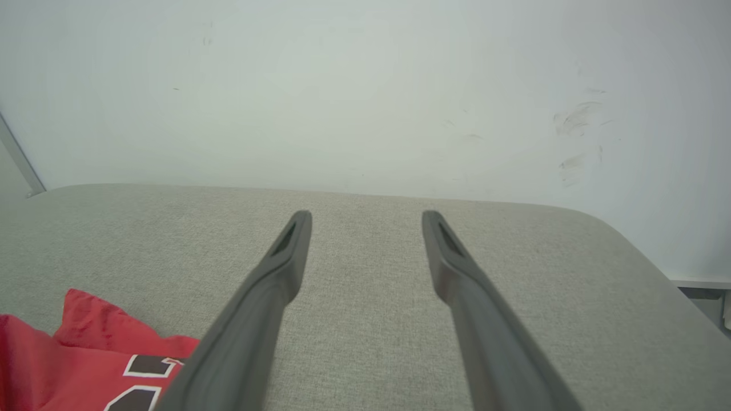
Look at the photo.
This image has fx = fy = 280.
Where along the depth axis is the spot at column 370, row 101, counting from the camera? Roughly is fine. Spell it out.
Fifty-seven centimetres

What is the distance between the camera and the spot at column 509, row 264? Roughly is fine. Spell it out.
Thirty-three centimetres

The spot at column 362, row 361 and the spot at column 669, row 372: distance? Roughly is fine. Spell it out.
Twenty-six centimetres

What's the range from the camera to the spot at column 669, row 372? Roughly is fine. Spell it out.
Twenty-two centimetres

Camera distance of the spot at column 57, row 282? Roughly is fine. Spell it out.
Thirty centimetres

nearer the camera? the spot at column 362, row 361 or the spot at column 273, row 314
The spot at column 273, row 314

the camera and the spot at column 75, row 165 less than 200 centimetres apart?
Yes

